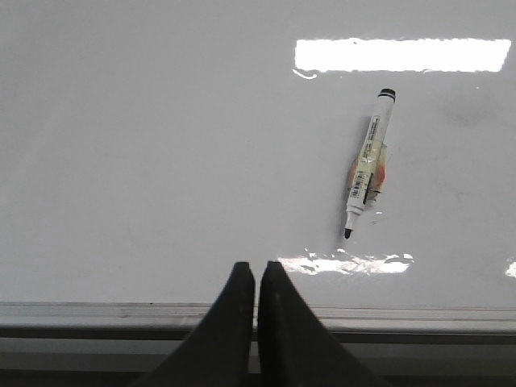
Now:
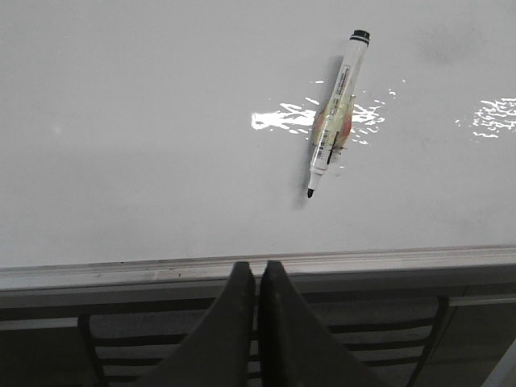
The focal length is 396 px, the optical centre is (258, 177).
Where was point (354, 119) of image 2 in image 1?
[386, 169]
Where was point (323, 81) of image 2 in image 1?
[353, 137]
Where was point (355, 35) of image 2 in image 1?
[382, 92]
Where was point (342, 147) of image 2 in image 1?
[377, 191]
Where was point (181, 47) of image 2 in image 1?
[228, 105]
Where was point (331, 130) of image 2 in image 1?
[366, 170]
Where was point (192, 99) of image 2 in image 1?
[235, 147]
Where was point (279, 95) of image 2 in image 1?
[314, 146]
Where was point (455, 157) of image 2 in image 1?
[492, 211]
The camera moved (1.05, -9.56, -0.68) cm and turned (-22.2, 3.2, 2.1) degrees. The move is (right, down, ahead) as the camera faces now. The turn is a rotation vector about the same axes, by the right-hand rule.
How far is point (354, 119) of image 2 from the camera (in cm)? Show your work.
Same point in image 1: (386, 169)
Lens distortion: small
Corrected for the turn = (386, 169) rotated by (22.2, -3.2, -2.1) degrees = (369, 3)
Parallax in y = 3 - 119 = -116 px
Pixels from centre = 3 - 177 = -174 px
Depth = (focal length * move down - pixels from centre * move ahead) / parallax = (396 * (-9.56) - (-174) * (-0.68)) / (-116) = (-3785.76 - 118.32) / (-116) = -3904.08 / (-116) = 33.7 cm
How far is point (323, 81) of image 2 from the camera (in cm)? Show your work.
Same point in image 1: (353, 137)
Lens distortion: small
Corrected for the turn = (353, 137) rotated by (22.2, -3.2, -2.1) degrees = (335, -35)
Parallax in y = -35 - 81 = -116 px
Pixels from centre = -35 - 177 = -212 px
Depth = (focal length * move down - pixels from centre * move ahead) / parallax = (396 * (-9.56) - (-212) * (-0.68)) / (-116) = (-3785.76 - 144.16) / (-116) = -3929.92 / (-116) = 33.9 cm
